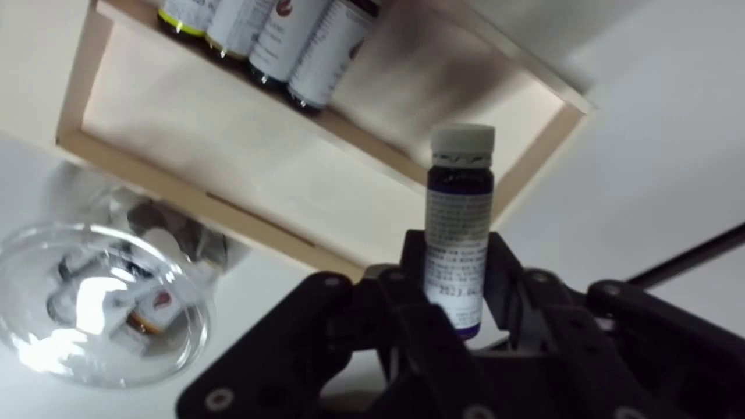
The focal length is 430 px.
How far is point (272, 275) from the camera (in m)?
0.315
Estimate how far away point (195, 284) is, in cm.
26.0
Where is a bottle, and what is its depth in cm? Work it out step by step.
Position in the image: (456, 233)
Edge pixels: (424, 230), (489, 233)
Apparent size = √((489 - 424)² + (233 - 230)²) = 65 px
Physical size ≈ 2.4 cm
Depth = focal length · physical size / apparent size = 430 · 2.4 / 65 = 15.9 cm
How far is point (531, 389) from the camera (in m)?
0.087
